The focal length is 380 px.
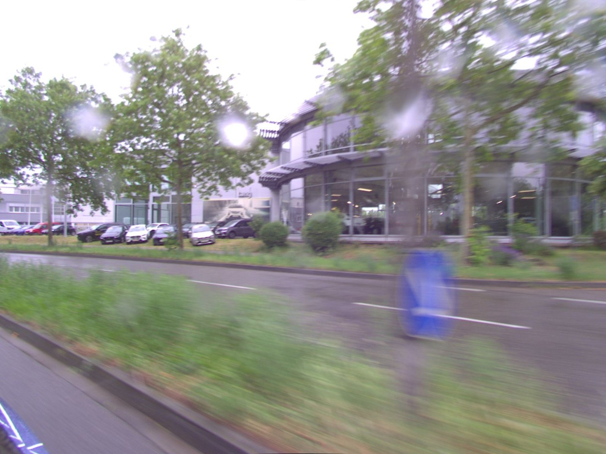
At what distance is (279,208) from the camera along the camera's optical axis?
112ft

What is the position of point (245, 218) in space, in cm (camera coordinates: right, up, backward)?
(-603, 83, -4006)

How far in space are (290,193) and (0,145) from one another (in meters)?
20.2

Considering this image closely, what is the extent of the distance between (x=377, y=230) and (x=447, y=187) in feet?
28.9

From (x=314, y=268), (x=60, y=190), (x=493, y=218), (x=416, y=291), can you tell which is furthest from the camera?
(x=493, y=218)

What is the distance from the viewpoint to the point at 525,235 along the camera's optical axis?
59.9 feet

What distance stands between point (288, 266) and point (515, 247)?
38.0 feet

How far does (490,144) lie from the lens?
1365 centimetres

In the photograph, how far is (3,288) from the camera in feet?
26.4

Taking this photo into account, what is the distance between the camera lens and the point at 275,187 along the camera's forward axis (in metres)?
34.2

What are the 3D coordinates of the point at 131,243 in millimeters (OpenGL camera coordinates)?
(-14919, -1352, -32954)

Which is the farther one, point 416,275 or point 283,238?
point 283,238

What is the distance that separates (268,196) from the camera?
39.5 metres

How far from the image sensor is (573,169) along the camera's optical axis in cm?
2285

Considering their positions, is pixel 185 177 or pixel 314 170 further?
pixel 314 170

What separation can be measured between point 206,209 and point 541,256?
3271cm

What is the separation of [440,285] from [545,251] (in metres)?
10.1

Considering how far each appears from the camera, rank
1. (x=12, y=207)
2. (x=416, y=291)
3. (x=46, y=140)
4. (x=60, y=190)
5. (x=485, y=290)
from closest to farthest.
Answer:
(x=485, y=290), (x=416, y=291), (x=46, y=140), (x=60, y=190), (x=12, y=207)

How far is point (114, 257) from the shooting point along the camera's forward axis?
20330 millimetres

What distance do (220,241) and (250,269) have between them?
19.6m

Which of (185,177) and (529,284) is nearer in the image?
(529,284)

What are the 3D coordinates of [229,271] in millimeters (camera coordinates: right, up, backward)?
(-2772, -1639, -14342)

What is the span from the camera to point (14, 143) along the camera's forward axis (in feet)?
80.3
